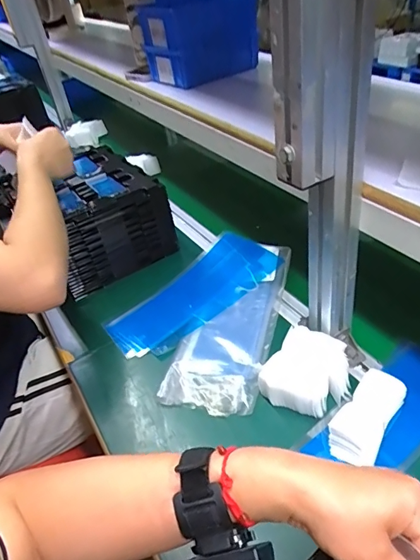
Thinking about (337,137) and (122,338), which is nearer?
(337,137)

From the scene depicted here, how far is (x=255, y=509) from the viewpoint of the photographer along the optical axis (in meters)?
0.28

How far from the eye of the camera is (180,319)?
2.140 ft

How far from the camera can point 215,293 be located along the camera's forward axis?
2.234 ft

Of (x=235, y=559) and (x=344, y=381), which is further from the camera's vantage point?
(x=344, y=381)

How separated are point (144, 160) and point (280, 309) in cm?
55.6

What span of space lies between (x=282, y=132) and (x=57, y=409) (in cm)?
60.9

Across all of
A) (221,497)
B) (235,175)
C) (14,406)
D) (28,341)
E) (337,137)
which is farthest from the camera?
(235,175)

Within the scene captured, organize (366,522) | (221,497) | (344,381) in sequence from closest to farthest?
(366,522) → (221,497) → (344,381)

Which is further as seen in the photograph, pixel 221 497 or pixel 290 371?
pixel 290 371

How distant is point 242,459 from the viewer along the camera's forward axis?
299 millimetres

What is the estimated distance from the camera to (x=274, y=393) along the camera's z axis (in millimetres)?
498

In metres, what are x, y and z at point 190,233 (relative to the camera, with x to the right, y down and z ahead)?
(-0.040, -0.097, 0.922)

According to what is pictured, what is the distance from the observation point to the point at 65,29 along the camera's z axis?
141.7 cm

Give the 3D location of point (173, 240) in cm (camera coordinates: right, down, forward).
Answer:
(-6.5, -6.9, 78.8)

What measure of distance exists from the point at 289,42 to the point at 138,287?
0.52 m

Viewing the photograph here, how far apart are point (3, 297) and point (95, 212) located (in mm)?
208

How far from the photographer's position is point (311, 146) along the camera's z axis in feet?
1.27

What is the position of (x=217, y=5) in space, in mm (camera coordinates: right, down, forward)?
(14, -468, 771)

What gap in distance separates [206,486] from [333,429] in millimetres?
214

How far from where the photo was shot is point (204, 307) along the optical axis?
2.171ft

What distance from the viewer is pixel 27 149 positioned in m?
0.66

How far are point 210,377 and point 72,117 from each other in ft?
3.79
